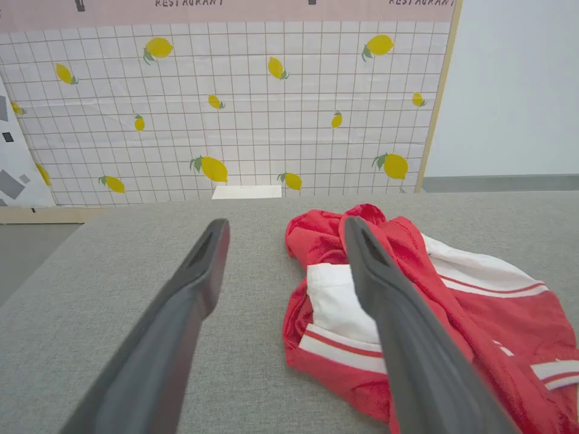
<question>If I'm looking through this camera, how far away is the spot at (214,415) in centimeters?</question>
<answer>19 centimetres.</answer>
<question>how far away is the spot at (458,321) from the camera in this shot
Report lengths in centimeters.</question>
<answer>21 centimetres.</answer>
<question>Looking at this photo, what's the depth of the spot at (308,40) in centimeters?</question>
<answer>75 centimetres.</answer>
